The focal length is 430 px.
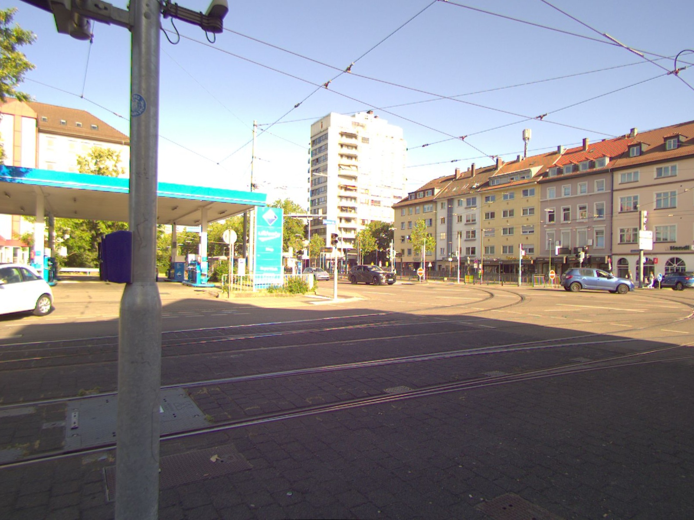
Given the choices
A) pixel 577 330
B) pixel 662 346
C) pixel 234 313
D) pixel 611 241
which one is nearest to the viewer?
pixel 662 346

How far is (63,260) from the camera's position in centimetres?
4607

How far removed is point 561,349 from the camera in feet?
23.7

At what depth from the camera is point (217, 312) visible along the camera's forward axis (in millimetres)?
12166

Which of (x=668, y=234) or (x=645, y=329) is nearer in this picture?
(x=645, y=329)

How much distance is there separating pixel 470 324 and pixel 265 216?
12.3m

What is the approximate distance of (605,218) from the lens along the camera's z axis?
57.1 m

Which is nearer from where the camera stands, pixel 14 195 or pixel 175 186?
pixel 175 186

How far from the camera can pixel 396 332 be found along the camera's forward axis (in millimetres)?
8603

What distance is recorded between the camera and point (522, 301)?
54.4ft

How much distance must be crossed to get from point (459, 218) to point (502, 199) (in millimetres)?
8881

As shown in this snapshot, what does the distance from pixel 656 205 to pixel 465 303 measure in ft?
162

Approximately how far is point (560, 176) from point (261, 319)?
62.3m

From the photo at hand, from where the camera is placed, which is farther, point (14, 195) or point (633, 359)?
point (14, 195)

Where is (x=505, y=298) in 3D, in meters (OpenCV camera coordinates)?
(6.64, 1.57, 18.32)

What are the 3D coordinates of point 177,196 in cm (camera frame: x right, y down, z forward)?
(-929, -330, 2291)

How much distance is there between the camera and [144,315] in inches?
439

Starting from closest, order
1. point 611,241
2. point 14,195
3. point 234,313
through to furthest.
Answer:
1. point 234,313
2. point 14,195
3. point 611,241

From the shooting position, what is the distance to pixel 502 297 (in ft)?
62.4

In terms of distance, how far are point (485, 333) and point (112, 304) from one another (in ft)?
38.0

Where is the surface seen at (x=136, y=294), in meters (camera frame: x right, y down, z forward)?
(-8.74, 1.35, 17.29)

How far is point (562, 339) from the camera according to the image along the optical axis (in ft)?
27.2

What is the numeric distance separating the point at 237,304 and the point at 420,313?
262 inches
